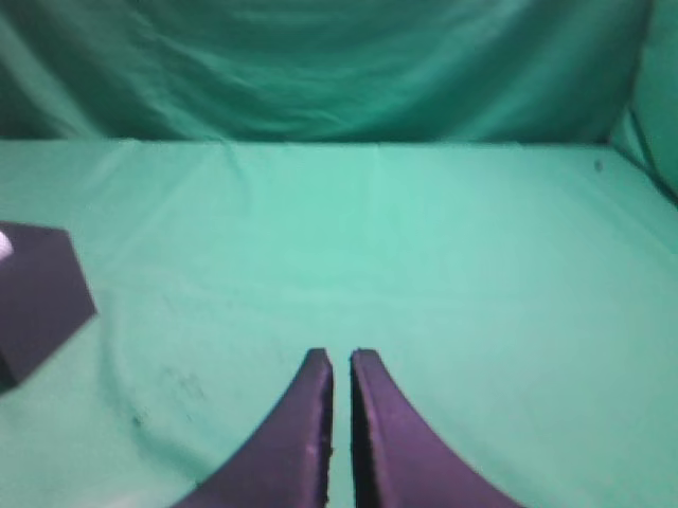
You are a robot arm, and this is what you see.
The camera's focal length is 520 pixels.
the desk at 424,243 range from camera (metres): 0.468
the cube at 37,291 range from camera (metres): 0.341
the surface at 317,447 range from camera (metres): 0.077
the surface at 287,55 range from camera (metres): 0.661
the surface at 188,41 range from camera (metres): 0.664
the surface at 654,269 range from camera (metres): 0.418
